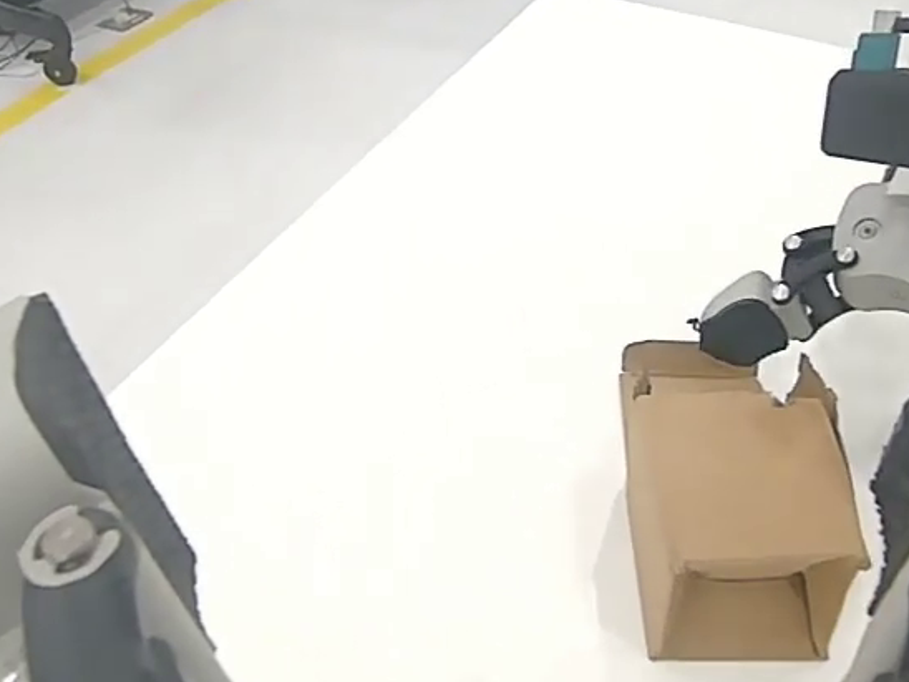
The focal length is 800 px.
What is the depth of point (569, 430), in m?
0.43
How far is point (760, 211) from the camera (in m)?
0.56
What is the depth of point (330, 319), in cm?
47.9
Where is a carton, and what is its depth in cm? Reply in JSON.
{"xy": [735, 493], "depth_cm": 30.4}
